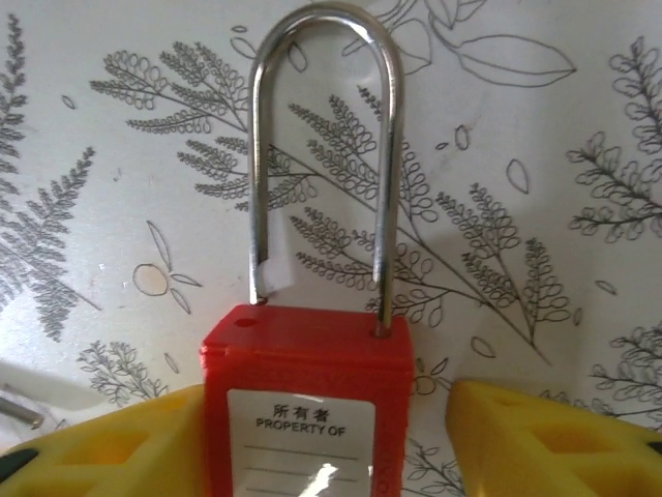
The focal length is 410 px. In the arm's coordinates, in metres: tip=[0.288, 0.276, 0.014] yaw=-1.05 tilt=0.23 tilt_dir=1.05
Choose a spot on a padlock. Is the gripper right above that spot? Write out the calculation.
Padlock: at (308, 385)
Where the gripper would land: (339, 402)
Error right in the picture ~ -0.003 m
Error up in the picture ~ 0.017 m
Picture right, in the arm's axes = (cos(yaw), sin(yaw)) = (cos(-1.05), sin(-1.05)) = (0.498, -0.867)
Picture up, in the arm's axes = (-sin(yaw), cos(yaw)) = (0.867, 0.498)
Move = error right * picture right + error up * picture up = -0.003 * (0.498, -0.867) + 0.017 * (0.867, 0.498) = (0.013, 0.011) m
New position = tip + move = (0.288, 0.276) + (0.013, 0.011) = (0.301, 0.287) m
Length of the move = sqrt(0.013**2 + 0.011**2) = 0.017 m
Lined up (within 0.02 m)? 0.017 < 0.02, so yes
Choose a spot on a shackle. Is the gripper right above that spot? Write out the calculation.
Shackle: at (364, 25)
Where the gripper would land: (339, 402)
Error right in the picture ~ 0.007 m
Error up in the picture ~ 0.078 m
Picture right, in the arm's axes = (cos(yaw), sin(yaw)) = (cos(-1.05), sin(-1.05)) = (0.498, -0.867)
Picture up, in the arm's axes = (-sin(yaw), cos(yaw)) = (0.867, 0.498)
Move = error right * picture right + error up * picture up = 0.007 * (0.498, -0.867) + 0.078 * (0.867, 0.498) = (0.071, 0.033) m
New position = tip + move = (0.288, 0.276) + (0.071, 0.033) = (0.359, 0.309) m
Length of the move = sqrt(0.071**2 + 0.033**2) = 0.078 m
Lined up (within 0.02 m)? 0.078 >= 0.02, so no
